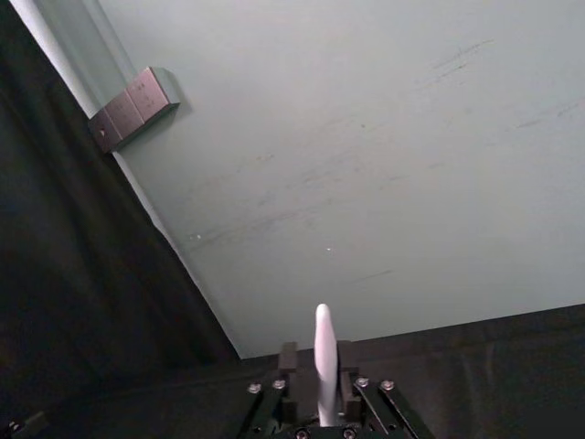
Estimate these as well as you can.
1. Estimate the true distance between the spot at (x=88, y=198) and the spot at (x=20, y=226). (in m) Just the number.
0.151
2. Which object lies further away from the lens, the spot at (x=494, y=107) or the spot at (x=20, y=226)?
spot at (x=20, y=226)
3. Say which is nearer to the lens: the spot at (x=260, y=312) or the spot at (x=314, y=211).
spot at (x=314, y=211)
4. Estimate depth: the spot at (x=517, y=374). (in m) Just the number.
0.325
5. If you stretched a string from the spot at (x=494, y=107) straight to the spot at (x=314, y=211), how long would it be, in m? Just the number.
0.384
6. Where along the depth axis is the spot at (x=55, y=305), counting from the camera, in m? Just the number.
0.827
